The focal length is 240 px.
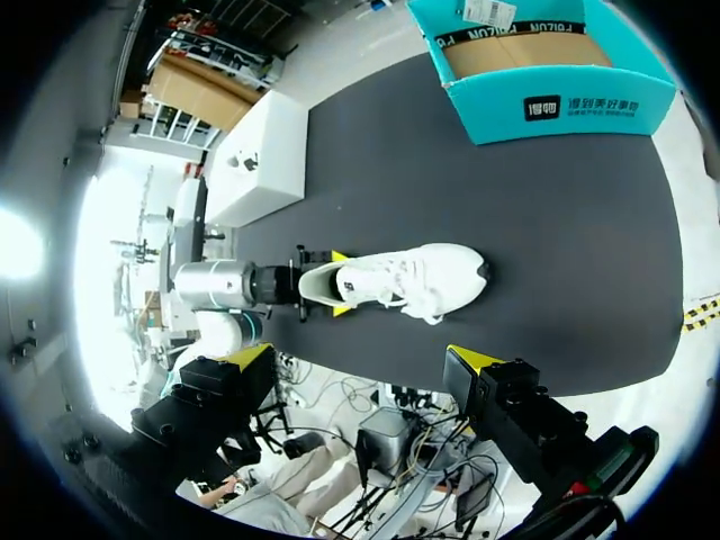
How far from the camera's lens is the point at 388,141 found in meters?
0.429

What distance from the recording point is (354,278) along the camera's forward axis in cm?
33.5

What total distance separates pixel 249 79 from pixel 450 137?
3.456 metres

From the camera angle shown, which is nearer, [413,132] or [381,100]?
[413,132]

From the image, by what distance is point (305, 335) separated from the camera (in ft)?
1.789

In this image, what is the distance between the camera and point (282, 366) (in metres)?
1.812

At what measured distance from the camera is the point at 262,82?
238.9 cm

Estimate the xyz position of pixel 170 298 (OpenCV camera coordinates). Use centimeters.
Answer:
(-286.5, 49.9, 269.8)

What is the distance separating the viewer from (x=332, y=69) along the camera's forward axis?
172.2 centimetres

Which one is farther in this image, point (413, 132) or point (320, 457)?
point (320, 457)

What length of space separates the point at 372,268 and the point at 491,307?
7.36 inches

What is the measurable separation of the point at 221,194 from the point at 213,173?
87 millimetres

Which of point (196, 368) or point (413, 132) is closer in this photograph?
point (196, 368)

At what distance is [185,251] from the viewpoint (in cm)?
143.0

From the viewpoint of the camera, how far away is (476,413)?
0.072 m

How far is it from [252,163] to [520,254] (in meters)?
0.740

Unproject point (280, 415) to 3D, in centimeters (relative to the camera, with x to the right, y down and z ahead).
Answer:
(-74.7, 138.6, 178.9)
